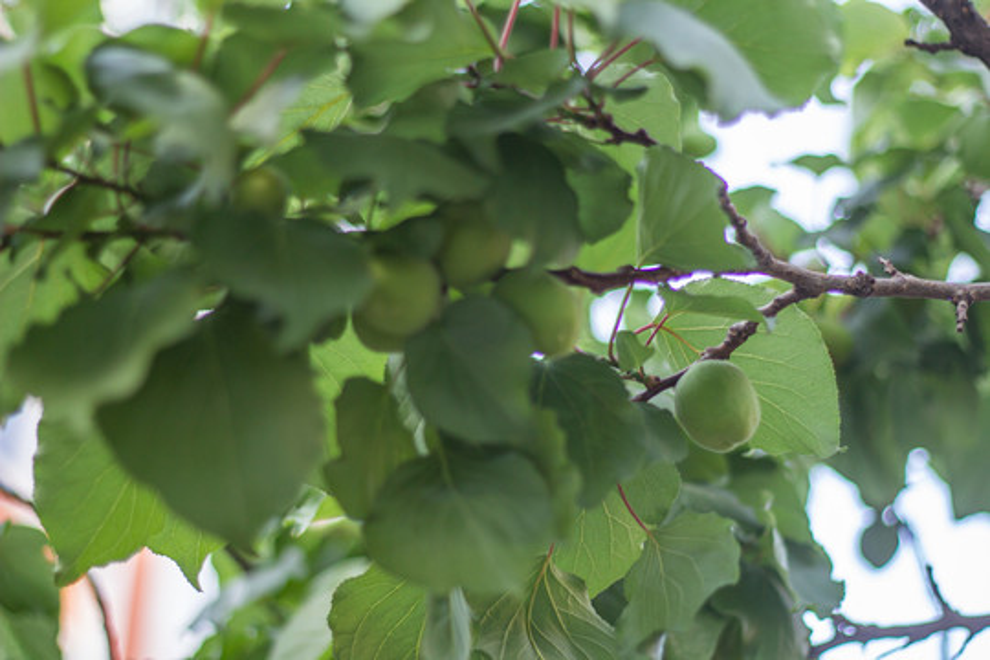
(1) Does the blurred leaf at (x=220, y=428) measure less than 20cm from side to side? Write 1 for yes and 0 for no.
Solution: 1
(2) For a two-finger grasp, how wide is the unripe fruit at (x=398, y=299)?
Solution: 3.6cm.
(3) The unripe fruit at (x=398, y=299) — depth?
Solution: 53.0cm.
(4) Would the green fruit on stem at (x=717, y=406) make it through a 2cm-wide passage? Write 1 for yes and 0 for no.
Solution: 0
